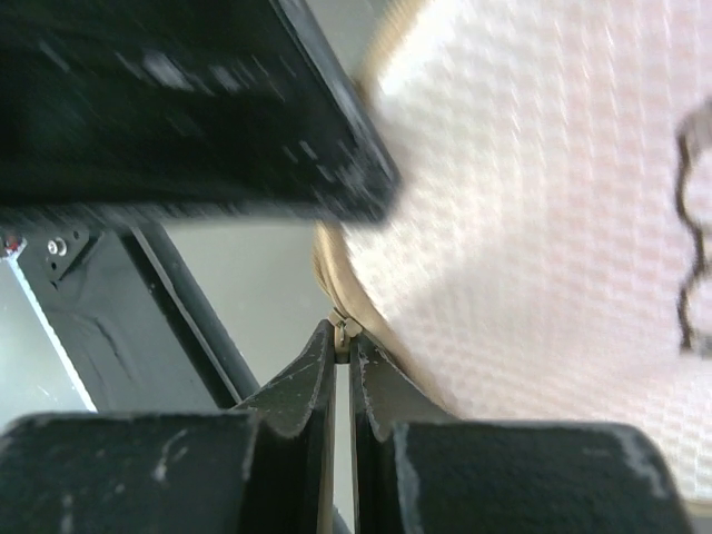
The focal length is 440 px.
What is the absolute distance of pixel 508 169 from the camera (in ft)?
0.33

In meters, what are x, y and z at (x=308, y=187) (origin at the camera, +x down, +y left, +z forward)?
(-0.016, 0.009, 0.085)

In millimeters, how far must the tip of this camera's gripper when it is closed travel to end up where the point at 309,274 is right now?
100

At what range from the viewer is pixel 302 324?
0.830ft

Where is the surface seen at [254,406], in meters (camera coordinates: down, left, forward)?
(0.024, 0.018, 0.077)

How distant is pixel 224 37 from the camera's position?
6.2 cm

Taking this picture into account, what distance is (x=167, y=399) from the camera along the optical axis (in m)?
0.31

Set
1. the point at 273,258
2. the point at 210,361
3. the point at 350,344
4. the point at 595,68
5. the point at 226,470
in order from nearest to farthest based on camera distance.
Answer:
1. the point at 226,470
2. the point at 595,68
3. the point at 350,344
4. the point at 273,258
5. the point at 210,361

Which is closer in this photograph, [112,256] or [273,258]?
[273,258]

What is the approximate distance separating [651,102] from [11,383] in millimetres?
511

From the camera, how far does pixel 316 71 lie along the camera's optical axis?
74mm

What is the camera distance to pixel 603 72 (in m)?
0.09

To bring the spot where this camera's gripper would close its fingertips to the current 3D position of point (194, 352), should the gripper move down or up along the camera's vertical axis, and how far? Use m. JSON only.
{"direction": "down", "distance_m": 0.035}

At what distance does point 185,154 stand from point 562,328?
95mm

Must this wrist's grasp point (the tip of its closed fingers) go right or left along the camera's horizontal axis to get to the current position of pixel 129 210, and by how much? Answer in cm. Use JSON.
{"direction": "left", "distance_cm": 3.2}

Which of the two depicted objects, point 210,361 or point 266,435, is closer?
point 266,435

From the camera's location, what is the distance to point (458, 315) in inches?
4.41

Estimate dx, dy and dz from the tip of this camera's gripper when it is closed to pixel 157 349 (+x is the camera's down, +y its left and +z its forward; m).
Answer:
(0.036, 0.137, 0.158)

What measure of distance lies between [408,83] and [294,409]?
74 millimetres

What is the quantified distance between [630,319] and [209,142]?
0.10m

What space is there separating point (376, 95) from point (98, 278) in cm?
30.0

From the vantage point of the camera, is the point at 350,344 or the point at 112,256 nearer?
the point at 350,344

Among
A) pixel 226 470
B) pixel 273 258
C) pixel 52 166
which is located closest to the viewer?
pixel 226 470

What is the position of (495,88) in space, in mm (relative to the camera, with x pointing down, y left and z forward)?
(-41, -31, 97)

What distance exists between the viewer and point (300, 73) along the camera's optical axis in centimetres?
7.3

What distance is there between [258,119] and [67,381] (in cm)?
38.1

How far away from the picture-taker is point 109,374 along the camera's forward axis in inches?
13.04
